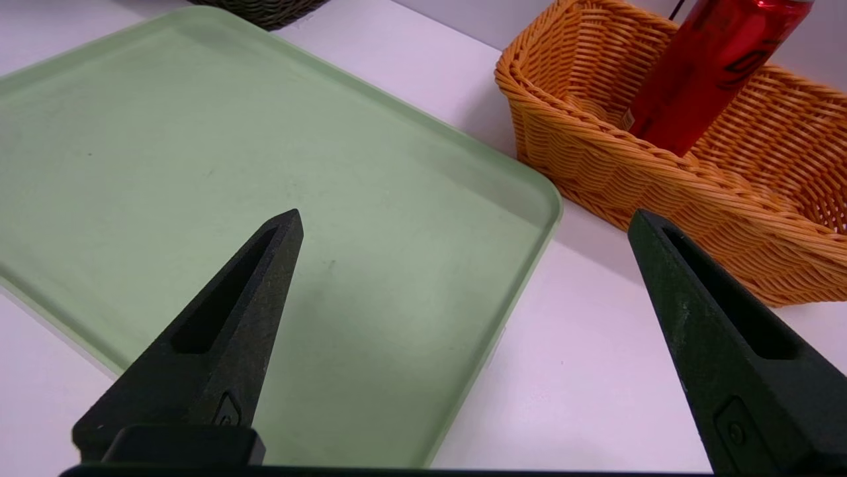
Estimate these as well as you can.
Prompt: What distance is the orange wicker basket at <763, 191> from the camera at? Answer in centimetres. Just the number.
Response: 36.0

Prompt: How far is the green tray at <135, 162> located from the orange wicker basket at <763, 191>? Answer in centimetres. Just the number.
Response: 48.8

